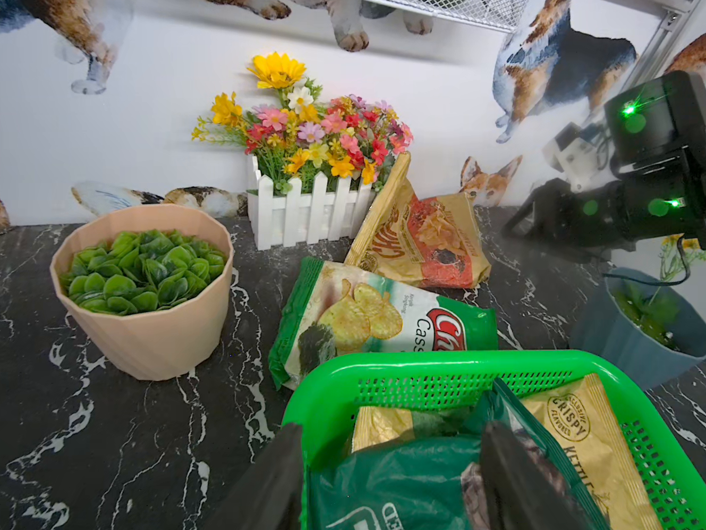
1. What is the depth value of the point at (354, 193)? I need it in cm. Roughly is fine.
53 centimetres.
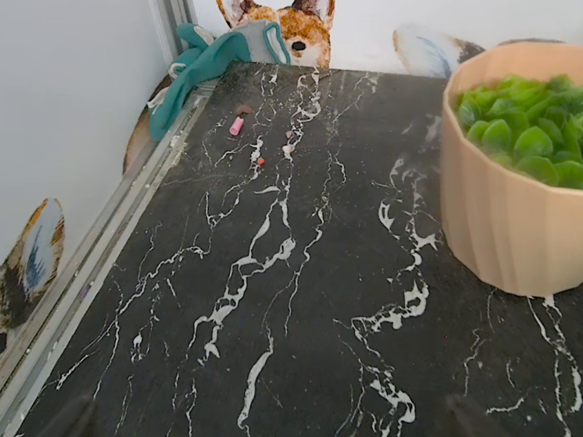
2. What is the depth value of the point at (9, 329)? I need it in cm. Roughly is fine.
40 centimetres.
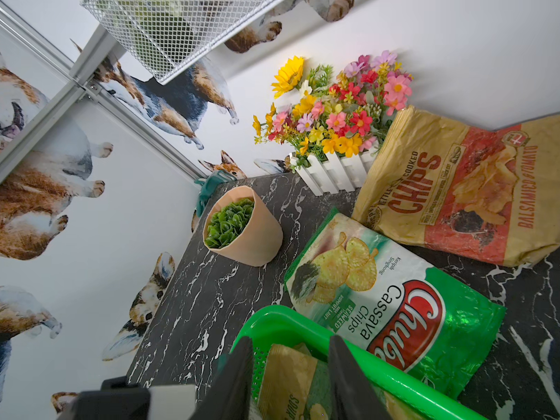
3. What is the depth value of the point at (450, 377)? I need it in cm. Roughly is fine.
26 centimetres.
